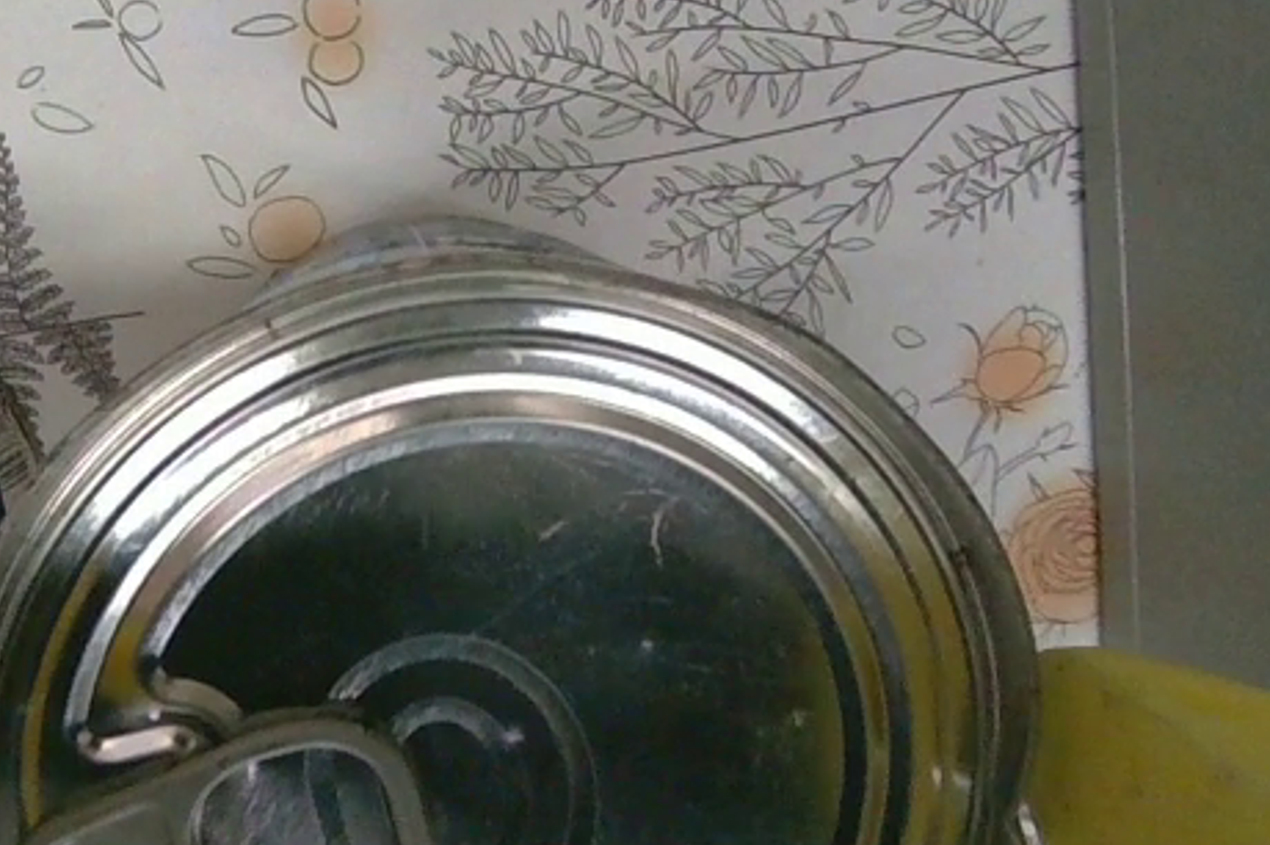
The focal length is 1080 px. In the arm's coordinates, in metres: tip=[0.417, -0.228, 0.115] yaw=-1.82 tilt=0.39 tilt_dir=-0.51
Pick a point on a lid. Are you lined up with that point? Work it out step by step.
Lid: pixel (600, 572)
Where the gripper would land: (499, 712)
Error right in the image ≈ 0.008 m
Error up in the image ≈ 0.014 m
Image right, in the arm's axes = (cos(yaw), sin(yaw)) = (cos(-1.82), sin(-1.82)) = (-0.247, -0.969)
Image up, in the arm's axes = (-sin(yaw), cos(yaw)) = (0.969, -0.247)
Move = error right × image right + error up × image up = 0.008 × (-0.247, -0.969) + 0.014 × (0.969, -0.247) = (0.012, -0.011) m
New position = tip + move = (0.417, -0.228) + (0.012, -0.011) = (0.429, -0.239) m
Distance to move = √(0.012² + (-0.011)²) = 0.016 m
Lined up (within 0.02 m)? 0.016 < 0.02, so yes
